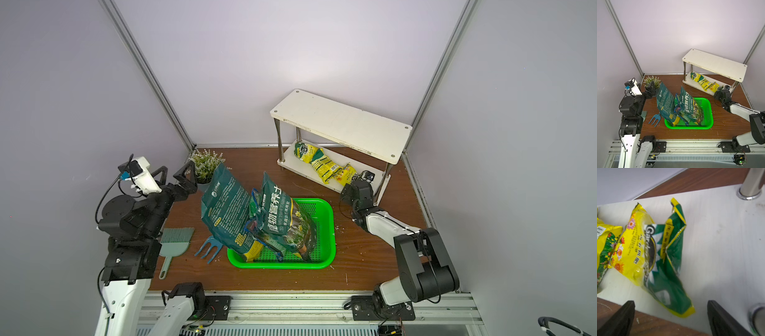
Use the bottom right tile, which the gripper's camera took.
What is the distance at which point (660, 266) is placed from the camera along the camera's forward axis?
8.8 cm

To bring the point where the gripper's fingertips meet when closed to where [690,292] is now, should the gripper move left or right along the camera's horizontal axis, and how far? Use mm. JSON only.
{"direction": "right", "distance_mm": 27}

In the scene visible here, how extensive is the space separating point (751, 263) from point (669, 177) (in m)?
0.341

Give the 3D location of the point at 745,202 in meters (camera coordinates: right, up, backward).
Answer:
(0.095, 0.070, -0.163)

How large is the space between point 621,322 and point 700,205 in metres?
0.187

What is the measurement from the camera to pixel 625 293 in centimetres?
12.8

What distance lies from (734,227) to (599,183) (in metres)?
0.375

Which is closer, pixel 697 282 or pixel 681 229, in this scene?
pixel 681 229

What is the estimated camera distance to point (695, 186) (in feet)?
0.992

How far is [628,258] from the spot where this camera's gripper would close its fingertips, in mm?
73

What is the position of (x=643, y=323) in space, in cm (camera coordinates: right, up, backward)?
(-6.8, -12.1, -16.2)

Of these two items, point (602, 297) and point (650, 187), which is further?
point (650, 187)

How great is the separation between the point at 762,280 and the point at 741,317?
0.045 meters

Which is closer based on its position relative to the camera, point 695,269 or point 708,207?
point 695,269

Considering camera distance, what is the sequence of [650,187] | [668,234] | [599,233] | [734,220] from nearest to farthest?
[668,234] → [599,233] → [734,220] → [650,187]

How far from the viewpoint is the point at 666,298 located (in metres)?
0.084

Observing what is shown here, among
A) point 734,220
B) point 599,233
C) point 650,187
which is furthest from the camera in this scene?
point 650,187

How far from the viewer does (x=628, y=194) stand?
1.004 ft

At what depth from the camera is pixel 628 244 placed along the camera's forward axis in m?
0.120

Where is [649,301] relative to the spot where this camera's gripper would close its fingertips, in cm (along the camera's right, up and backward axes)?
(-2.6, -1.1, -2.6)

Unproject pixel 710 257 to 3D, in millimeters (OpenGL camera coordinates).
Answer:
(38, -7, -137)

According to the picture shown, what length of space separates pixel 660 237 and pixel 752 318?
0.114 meters

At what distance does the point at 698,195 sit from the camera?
0.183m

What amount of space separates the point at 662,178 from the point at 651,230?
32.4cm

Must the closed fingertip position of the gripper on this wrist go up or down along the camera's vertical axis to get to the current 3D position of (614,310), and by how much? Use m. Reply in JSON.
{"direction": "down", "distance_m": 0.064}

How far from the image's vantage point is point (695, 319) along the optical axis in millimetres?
106

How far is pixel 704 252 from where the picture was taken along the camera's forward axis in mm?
141
